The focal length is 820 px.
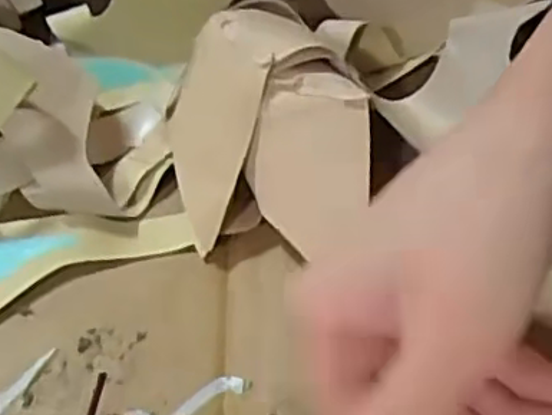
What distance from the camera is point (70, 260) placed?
31.1 cm

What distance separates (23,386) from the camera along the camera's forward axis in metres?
0.28

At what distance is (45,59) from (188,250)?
10.6 centimetres

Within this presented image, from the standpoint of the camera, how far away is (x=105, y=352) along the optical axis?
29.1 centimetres

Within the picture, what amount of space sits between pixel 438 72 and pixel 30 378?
199 mm

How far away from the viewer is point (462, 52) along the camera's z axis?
0.34m

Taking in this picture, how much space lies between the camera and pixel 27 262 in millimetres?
311

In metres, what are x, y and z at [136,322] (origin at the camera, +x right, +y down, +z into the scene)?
(-0.050, 0.042, 0.298)

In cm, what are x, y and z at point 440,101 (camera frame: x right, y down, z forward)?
(7.0, -4.5, 34.9)

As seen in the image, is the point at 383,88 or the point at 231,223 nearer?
the point at 231,223

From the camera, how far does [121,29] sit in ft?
1.26

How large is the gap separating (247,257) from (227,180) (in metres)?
0.03

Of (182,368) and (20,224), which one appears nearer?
(182,368)

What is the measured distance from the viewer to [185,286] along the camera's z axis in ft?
1.01

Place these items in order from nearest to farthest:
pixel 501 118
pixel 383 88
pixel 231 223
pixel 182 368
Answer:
pixel 501 118, pixel 182 368, pixel 231 223, pixel 383 88

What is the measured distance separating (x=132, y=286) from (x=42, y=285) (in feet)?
0.11

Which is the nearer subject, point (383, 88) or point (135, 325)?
point (135, 325)

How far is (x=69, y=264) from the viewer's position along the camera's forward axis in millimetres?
311

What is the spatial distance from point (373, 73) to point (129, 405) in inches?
7.12

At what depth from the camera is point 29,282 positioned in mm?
308

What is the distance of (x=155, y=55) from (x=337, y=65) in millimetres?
125

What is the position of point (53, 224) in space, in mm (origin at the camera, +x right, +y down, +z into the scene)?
(-85, 7, 318)

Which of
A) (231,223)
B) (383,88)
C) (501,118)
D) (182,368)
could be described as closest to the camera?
(501,118)
